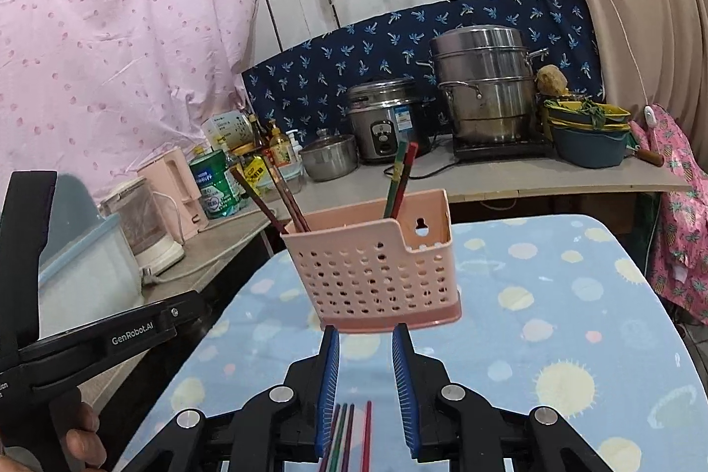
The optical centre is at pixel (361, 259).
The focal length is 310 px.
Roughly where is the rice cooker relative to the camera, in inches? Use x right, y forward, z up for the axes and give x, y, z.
2.7, 33.1, 15.8
